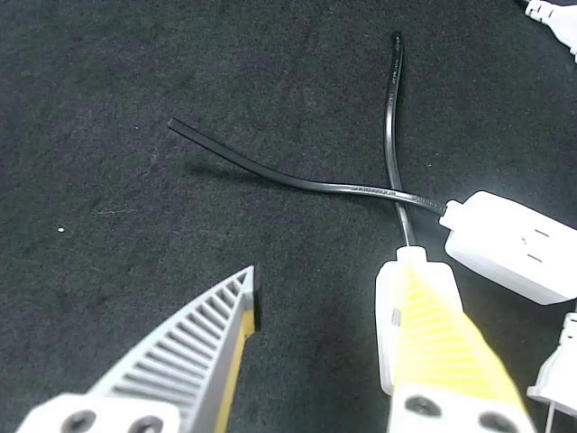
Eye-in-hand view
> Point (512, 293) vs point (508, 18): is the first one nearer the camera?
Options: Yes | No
Yes
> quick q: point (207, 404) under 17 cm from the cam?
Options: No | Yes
Yes
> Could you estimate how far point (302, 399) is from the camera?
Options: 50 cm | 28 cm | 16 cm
16 cm
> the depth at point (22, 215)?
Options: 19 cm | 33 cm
19 cm
